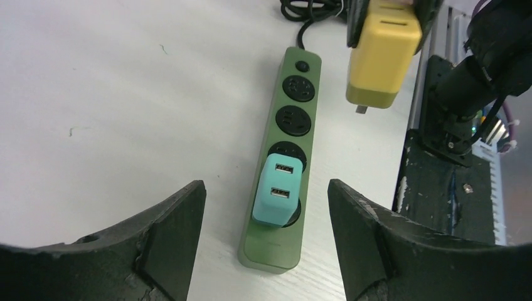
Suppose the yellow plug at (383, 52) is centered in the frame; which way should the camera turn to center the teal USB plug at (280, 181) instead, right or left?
left

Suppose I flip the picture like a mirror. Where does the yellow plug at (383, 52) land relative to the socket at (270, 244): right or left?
left

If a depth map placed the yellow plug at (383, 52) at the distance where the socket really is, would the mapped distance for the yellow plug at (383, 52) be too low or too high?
too high

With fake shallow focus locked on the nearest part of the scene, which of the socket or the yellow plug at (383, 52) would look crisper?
the yellow plug

